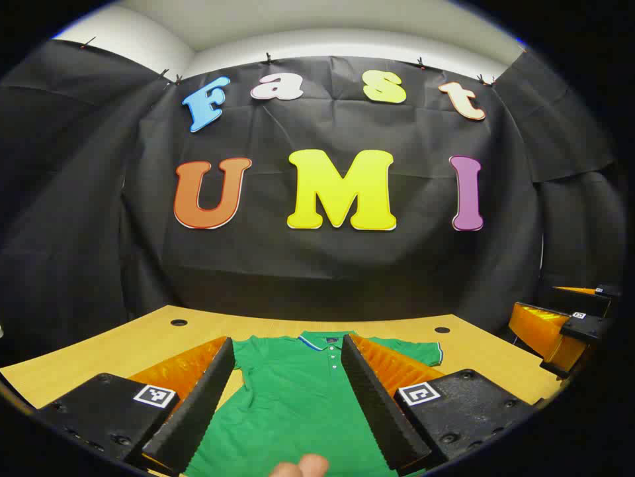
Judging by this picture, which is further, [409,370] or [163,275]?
[163,275]

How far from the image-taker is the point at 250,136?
63.6 centimetres

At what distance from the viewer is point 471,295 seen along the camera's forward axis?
25.67 inches

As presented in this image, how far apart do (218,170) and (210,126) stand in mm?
228

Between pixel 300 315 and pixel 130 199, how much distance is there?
2.656 feet

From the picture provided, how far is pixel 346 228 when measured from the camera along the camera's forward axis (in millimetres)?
641

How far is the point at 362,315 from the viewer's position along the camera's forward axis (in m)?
0.654

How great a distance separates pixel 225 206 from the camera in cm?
63.7

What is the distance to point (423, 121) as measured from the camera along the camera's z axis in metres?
0.651

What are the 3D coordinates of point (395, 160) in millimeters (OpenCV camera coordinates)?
(269, -298, 645)

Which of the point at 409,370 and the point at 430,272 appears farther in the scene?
the point at 430,272

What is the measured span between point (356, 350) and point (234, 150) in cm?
74.1

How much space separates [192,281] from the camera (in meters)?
0.631

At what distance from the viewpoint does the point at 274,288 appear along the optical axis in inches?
25.35

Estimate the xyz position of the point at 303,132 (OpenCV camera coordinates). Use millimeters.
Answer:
(-40, -409, 634)

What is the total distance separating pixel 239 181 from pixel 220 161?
116 millimetres
